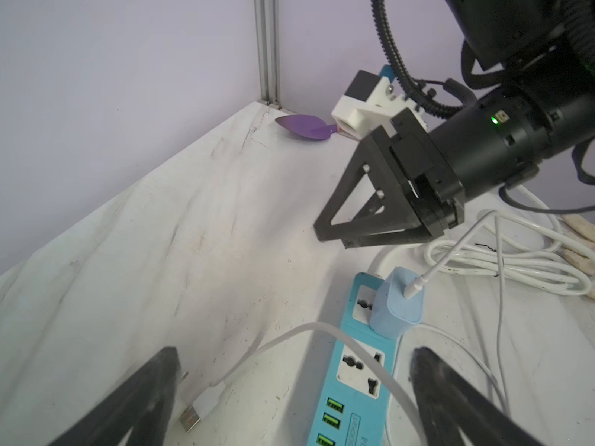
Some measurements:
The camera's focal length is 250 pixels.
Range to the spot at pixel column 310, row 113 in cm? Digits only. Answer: 57.1
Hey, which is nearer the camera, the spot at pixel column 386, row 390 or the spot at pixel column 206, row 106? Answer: spot at pixel column 386, row 390
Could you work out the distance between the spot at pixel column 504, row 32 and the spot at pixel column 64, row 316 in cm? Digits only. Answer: 41.5
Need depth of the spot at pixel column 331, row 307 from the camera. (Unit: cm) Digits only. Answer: 27.4
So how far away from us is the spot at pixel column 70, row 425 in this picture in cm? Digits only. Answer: 20.6
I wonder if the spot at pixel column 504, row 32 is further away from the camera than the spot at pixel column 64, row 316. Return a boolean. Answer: false
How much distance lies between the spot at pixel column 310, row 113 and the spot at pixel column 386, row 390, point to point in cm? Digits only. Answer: 51.6
